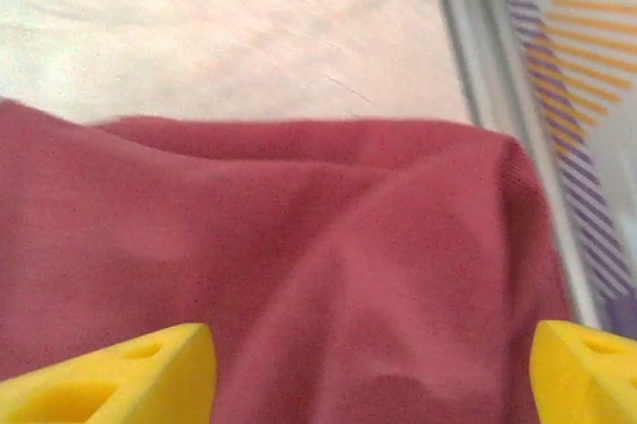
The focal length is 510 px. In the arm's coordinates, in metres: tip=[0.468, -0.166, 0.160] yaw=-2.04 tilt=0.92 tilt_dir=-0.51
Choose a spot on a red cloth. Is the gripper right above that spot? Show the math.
Red cloth: pixel (367, 270)
Where the gripper would land: (357, 378)
Error right in the picture ≈ 0.003 m
Error up in the picture ≈ 0.033 m
Picture right, in the arm's axes = (cos(yaw), sin(yaw)) = (cos(-2.04), sin(-2.04)) = (-0.452, -0.892)
Picture up, in the arm's axes = (-sin(yaw), cos(yaw)) = (0.892, -0.452)
Move = error right × picture right + error up × picture up = 0.003 × (-0.452, -0.892) + 0.033 × (0.892, -0.452) = (0.028, -0.018) m
Target = tip + move = (0.468, -0.166) + (0.028, -0.018) = (0.496, -0.184) m
Distance to move = √(0.028² + (-0.018)²) = 0.033 m
Lined up (within 0.02 m)? 0.033 ≥ 0.02, so no
